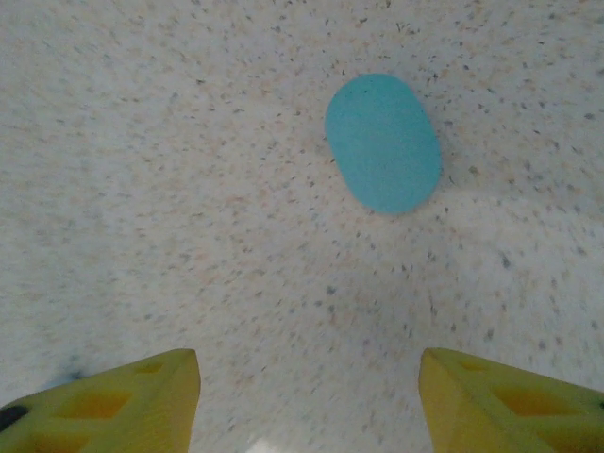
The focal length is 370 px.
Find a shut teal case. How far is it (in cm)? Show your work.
Location: (382, 141)
Edge pixels: (352, 80), (415, 206)
Apparent size = √((415 − 352)² + (206 − 80)²) = 141 px
True size ≈ 5.9 cm
Distance = focal length × true size / apparent size = 370 × 5.9 / 141 = 15.5 cm
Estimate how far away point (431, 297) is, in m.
0.166
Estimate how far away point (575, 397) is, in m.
0.064
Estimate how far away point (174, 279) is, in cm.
20.7
